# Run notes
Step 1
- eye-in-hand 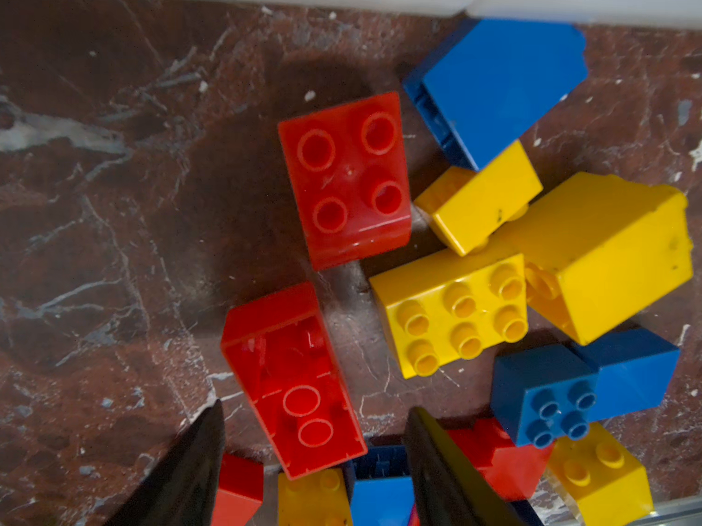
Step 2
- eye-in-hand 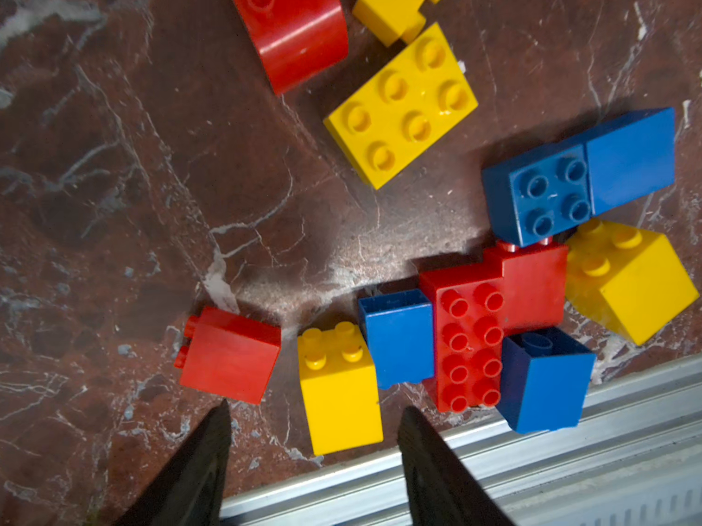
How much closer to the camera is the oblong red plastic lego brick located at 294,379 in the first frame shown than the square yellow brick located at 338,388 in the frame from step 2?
26 mm
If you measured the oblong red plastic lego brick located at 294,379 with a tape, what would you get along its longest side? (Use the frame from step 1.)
66 mm
